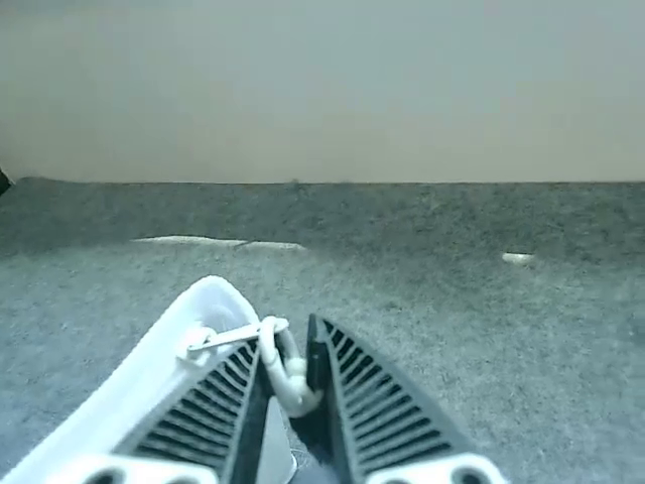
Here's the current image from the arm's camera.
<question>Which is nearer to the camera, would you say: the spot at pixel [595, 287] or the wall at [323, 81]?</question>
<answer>spot at pixel [595, 287]</answer>
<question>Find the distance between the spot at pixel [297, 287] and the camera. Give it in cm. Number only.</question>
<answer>37.0</answer>
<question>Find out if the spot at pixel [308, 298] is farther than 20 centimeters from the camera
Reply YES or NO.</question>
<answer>YES</answer>
